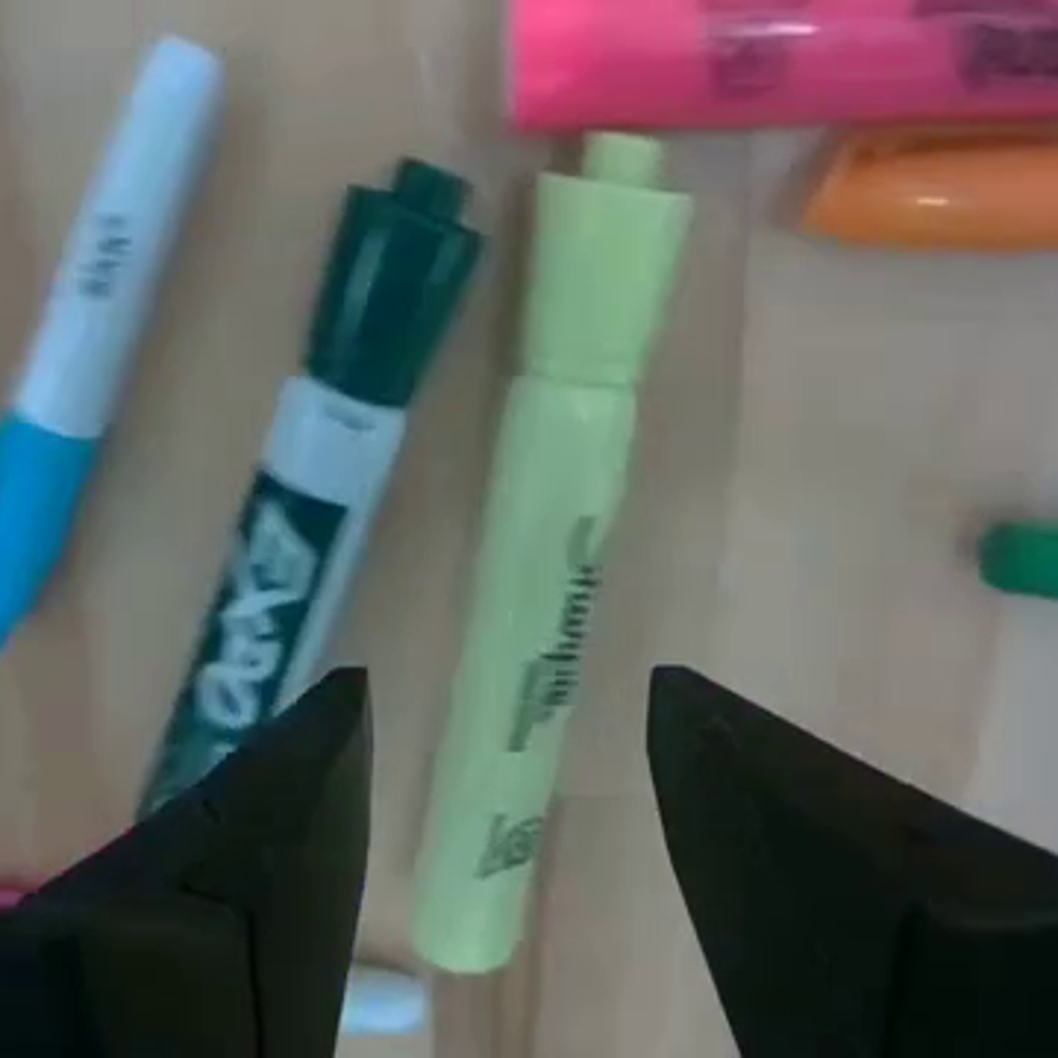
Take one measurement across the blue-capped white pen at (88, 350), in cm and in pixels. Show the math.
Physical size ≈ 1.2 cm
Edges: (38, 332), (132, 367)
Size in the image = √((132 - 38)² + (367 - 332)²) = 100 px
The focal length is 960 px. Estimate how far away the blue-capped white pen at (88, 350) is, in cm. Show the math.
Distance = focal length × physical size / size in the image = 960 × 1.2 / 100 = 11.5 cm
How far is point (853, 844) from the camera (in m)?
0.065
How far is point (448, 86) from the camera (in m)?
0.119
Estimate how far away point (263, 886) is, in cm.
6.2
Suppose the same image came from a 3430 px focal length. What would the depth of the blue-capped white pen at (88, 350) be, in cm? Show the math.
Distance = focal length × physical size / size in the image = 3430 × 1.2 / 100 = 41.2 cm
